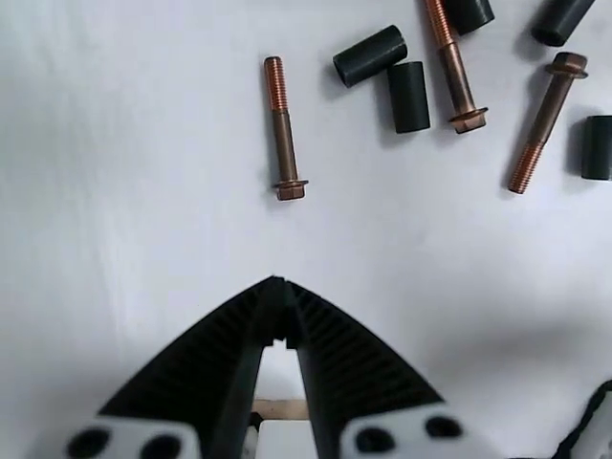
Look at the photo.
Estimate depth: the spot at pixel (579, 338). I need it in cm. No need to be exact.
Answer: 26 cm.
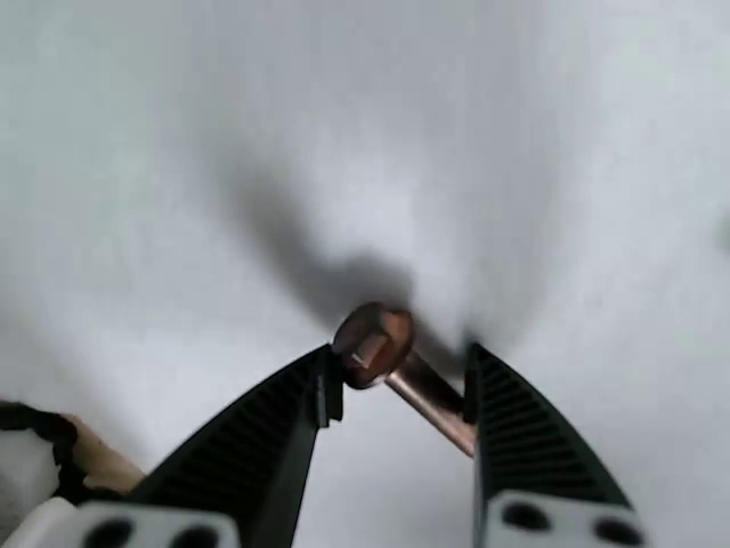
Estimate depth: the copper bolt seen at (372, 341). I need it in cm. No need to be exact.
Answer: 12 cm.
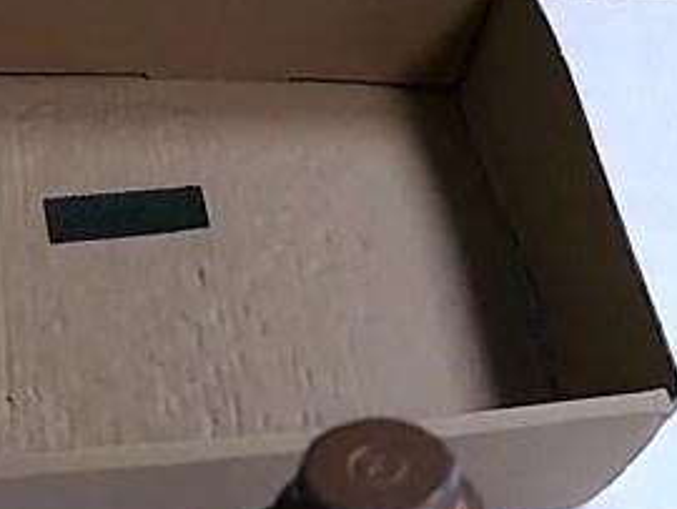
Estimate depth: the bolt seen at (384, 490). I need it in cm. No need to be exact.
Answer: 11 cm.
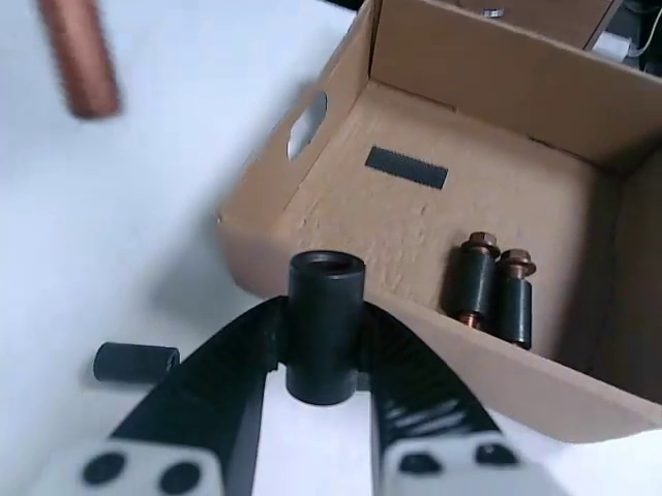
Estimate depth: the spot at pixel (96, 22). I need it in cm. No need to be exact.
Answer: 7 cm.
